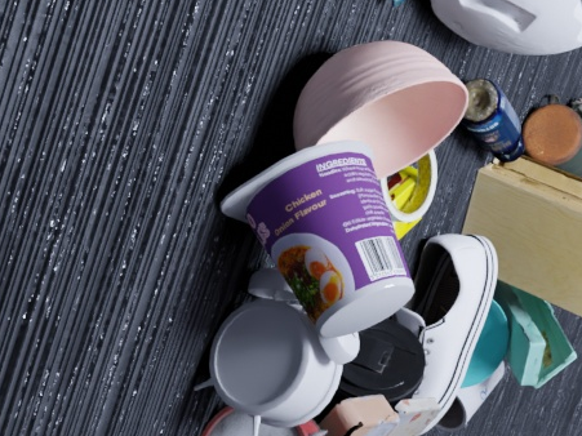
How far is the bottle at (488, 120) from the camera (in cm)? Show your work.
Edge pixels: (468, 93), (524, 150)
True size ≈ 8.8 cm
Apparent size = √((524 - 468)² + (150 - 93)²) = 80 px
Focal length ≈ 1180 px
Depth = focal length × true size / apparent size = 1180 × 8.8 / 80 = 129.8 cm
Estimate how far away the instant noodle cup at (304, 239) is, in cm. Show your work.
Edge pixels: (283, 158), (384, 320)
True size ≈ 15.1 cm
Apparent size = √((384 - 283)² + (320 - 158)²) = 191 px
Depth = focal length × true size / apparent size = 1180 × 15.1 / 191 = 93.3 cm
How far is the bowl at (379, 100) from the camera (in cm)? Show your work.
Edge pixels: (294, 109), (465, 109)
True size ≈ 14.2 cm
Apparent size = 465 - 294 = 171 px
Depth = focal length × true size / apparent size = 1180 × 14.2 / 171 = 98.0 cm
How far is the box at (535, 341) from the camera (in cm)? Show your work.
Edge pixels: (499, 282), (551, 379)
True size ≈ 13.8 cm
Apparent size = √((551 - 499)² + (379 - 282)²) = 110 px
Depth = focal length × true size / apparent size = 1180 × 13.8 / 110 = 148.0 cm
